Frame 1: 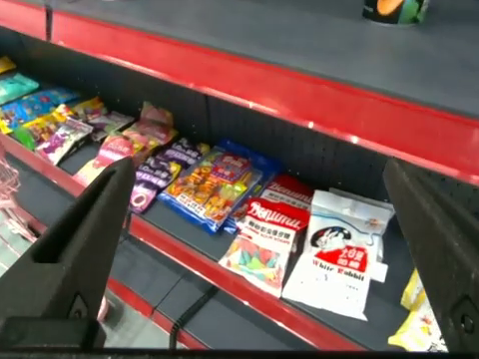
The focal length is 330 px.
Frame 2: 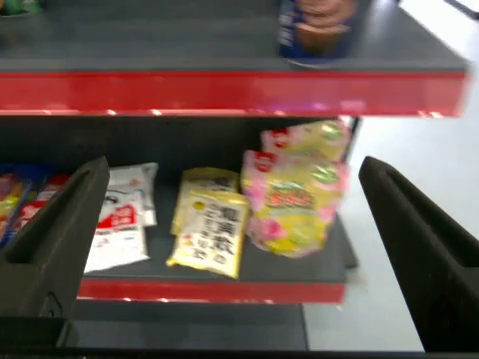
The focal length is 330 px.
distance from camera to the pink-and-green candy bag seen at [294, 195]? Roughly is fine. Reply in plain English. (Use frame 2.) The depth of the pink-and-green candy bag seen at [294, 195] is 579 mm.
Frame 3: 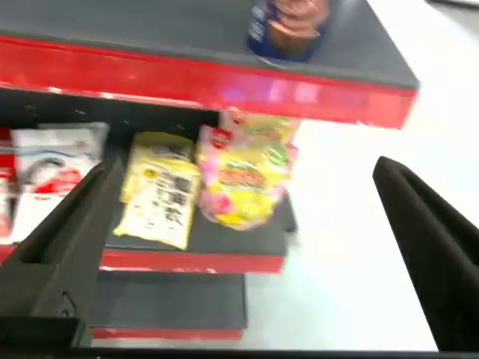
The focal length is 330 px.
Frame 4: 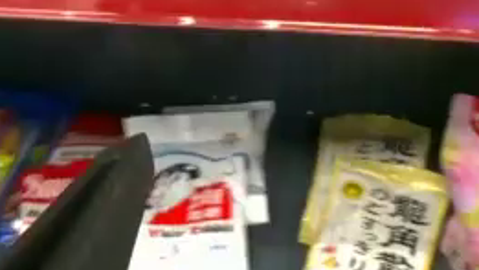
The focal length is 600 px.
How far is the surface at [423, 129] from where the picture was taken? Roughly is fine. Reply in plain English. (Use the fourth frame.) The z-distance from the camera to the surface at [423, 129] is 725 mm.
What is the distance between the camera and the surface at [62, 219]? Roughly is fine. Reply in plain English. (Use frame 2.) Relative to the camera, the surface at [62, 219] sits at a depth of 87 mm.
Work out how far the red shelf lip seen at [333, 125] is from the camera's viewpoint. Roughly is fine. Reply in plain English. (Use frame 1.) The photo places the red shelf lip seen at [333, 125] at a depth of 272 mm.
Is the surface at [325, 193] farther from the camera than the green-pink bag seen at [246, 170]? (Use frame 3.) Yes
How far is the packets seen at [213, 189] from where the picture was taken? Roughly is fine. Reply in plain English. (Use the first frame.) The depth of the packets seen at [213, 189] is 711 mm.
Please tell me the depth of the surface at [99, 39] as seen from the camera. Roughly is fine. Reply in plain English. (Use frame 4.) The range from the camera to the surface at [99, 39] is 766 mm.
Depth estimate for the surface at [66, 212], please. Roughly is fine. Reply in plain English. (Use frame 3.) The surface at [66, 212] is at a depth of 90 mm.
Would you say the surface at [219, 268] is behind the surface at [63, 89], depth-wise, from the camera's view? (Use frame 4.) No
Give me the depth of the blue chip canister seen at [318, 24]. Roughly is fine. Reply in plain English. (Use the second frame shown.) The blue chip canister seen at [318, 24] is at a depth of 285 mm.
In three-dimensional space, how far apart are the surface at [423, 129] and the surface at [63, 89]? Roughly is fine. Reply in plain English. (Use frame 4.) The distance separating the surface at [423, 129] and the surface at [63, 89] is roughly 471 mm.
